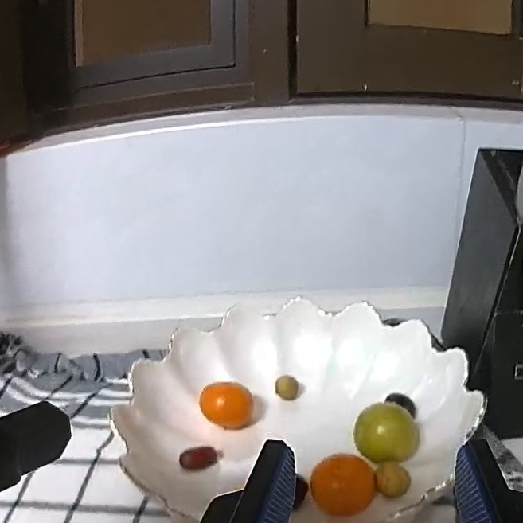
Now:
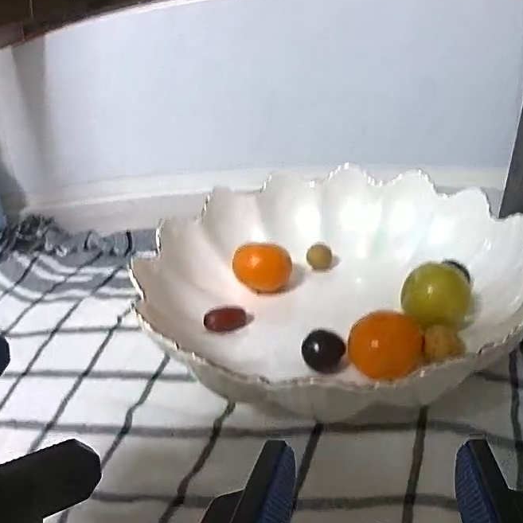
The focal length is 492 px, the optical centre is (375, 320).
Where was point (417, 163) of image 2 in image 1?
[363, 289]
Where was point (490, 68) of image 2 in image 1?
[430, 194]
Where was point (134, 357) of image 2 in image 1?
[117, 491]
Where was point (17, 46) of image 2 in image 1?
out of view
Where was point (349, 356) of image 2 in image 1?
[312, 495]
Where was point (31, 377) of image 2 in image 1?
[23, 508]
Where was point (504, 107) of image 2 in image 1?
[443, 230]
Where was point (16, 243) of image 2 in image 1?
out of view
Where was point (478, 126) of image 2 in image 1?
[419, 250]
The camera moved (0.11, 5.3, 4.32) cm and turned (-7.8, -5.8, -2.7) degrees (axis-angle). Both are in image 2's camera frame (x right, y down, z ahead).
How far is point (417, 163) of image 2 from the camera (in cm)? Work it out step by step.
In image 1: (363, 289)
Lens distortion: too large to triangulate
Depth ~ 48.8 cm
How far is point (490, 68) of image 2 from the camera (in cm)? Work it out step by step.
In image 1: (430, 194)
Lens distortion: too large to triangulate
Depth ~ 42.5 cm
